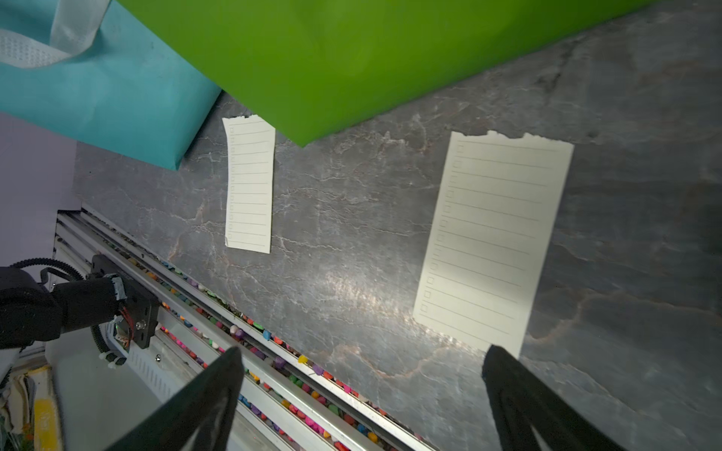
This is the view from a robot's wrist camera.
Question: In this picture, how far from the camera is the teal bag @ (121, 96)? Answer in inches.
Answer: 9.6 in.

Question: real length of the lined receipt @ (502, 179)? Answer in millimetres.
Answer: 131 mm.

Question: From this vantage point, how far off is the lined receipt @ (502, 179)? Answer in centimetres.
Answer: 16.6 cm.

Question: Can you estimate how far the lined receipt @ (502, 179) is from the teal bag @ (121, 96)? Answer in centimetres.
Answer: 34.5 cm.

